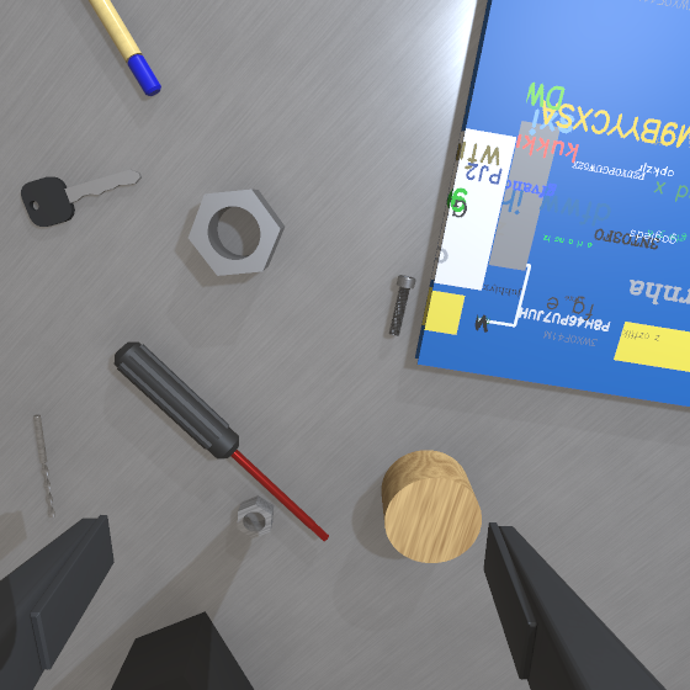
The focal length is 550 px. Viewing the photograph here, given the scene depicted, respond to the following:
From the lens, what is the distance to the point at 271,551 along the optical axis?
275 mm

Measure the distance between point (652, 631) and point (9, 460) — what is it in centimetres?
33.6

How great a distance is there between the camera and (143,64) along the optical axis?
0.21 meters

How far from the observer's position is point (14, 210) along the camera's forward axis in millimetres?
231

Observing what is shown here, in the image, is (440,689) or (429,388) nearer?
(429,388)

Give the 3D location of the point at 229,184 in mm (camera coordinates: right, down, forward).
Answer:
(-48, -67, 228)

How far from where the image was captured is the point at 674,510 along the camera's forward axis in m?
0.27

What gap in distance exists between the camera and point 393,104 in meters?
0.22

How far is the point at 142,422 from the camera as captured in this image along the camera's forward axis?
256mm

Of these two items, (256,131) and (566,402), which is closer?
(256,131)

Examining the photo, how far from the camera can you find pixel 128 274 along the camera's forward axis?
238 mm

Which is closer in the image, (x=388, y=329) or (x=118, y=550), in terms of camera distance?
(x=388, y=329)

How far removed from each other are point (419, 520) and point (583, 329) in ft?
0.35

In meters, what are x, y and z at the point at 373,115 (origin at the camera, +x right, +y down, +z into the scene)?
(0.012, -0.093, 0.220)

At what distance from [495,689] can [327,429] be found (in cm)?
17.7

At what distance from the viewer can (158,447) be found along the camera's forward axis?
0.26 metres

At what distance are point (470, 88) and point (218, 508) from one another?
0.22m
